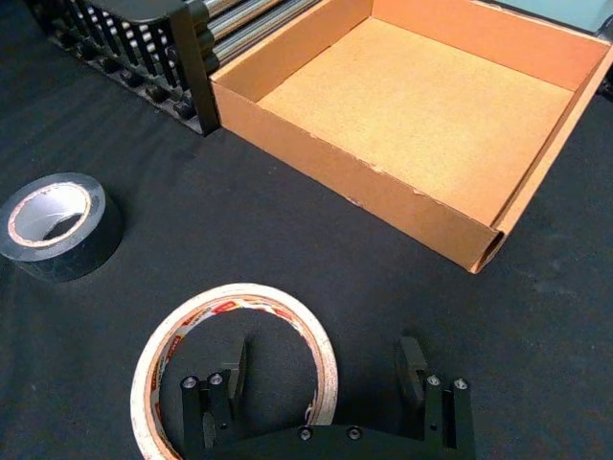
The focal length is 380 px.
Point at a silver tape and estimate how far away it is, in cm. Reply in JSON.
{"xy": [97, 235], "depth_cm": 20.3}
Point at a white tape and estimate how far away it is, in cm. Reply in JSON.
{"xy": [240, 292], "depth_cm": 19.7}
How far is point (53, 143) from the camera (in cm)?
27.0
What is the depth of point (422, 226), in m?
0.205
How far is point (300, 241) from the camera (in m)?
0.219
